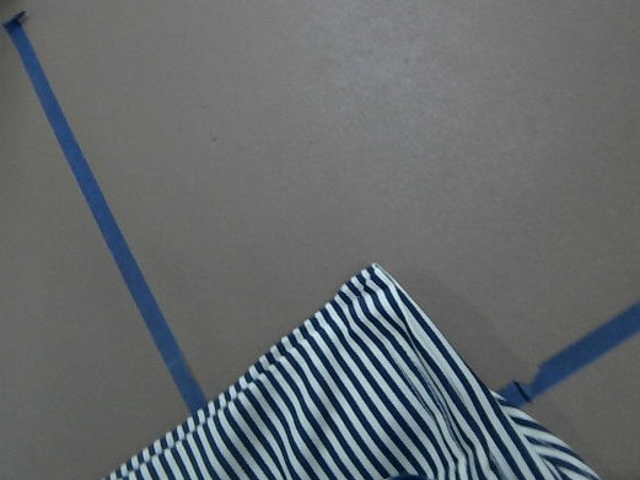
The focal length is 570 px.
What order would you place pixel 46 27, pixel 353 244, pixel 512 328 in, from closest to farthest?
pixel 512 328 < pixel 353 244 < pixel 46 27

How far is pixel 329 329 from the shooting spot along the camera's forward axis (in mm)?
261

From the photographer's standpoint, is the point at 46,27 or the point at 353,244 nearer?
the point at 353,244

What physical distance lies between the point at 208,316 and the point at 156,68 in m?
0.152

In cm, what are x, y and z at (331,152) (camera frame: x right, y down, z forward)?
(0.6, -4.4, 29.0)

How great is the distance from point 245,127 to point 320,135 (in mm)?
42

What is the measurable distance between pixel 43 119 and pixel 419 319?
25.0 cm

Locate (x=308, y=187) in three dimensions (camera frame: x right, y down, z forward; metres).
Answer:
(-0.006, -0.027, 0.287)

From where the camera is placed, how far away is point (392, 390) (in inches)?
9.51

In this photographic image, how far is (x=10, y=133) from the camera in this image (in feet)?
1.108

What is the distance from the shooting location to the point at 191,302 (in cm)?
28.3

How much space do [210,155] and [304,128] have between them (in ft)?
0.172

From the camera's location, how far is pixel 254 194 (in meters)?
0.292

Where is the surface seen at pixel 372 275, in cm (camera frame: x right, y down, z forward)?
(2.4, 1.6, 26.1)

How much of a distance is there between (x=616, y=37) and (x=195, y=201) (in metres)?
0.222

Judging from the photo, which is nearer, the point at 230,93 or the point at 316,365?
the point at 316,365

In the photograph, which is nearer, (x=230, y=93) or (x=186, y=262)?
(x=186, y=262)

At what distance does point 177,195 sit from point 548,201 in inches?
7.25

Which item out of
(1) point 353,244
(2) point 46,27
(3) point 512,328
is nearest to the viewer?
(3) point 512,328

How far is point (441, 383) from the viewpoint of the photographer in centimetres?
23.7

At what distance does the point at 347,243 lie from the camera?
0.274 m

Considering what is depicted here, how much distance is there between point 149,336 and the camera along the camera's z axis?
282 mm

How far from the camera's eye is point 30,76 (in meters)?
0.347
